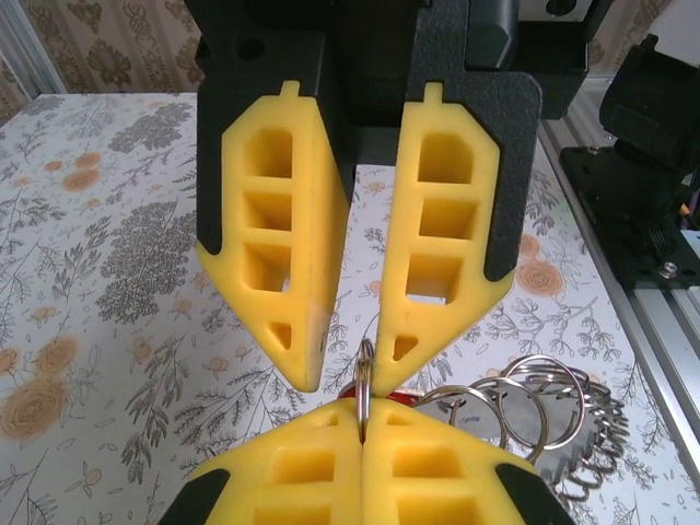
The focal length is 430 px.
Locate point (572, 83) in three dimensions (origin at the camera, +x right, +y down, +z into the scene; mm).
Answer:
(54, -45, 105)

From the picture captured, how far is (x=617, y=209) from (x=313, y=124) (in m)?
0.397

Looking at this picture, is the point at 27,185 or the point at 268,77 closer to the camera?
the point at 268,77

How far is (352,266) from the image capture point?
0.380m

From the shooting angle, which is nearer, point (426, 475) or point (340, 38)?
point (426, 475)

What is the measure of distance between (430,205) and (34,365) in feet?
1.181

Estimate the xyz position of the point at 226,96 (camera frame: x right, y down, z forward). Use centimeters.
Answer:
(-2.7, -3.5, 8.9)

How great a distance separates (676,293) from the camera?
34.9cm

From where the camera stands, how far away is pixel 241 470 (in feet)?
0.210

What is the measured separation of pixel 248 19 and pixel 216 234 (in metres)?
0.049

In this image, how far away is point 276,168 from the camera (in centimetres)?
9.9

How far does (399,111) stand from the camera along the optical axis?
120mm

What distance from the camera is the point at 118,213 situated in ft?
1.441

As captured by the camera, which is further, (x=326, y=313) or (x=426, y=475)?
(x=326, y=313)

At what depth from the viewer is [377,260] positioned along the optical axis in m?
0.383

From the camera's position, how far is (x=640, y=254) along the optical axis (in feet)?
1.209

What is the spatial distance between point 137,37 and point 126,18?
27 mm

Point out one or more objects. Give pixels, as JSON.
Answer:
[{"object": "thin metal keyring", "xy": [364, 383]}]
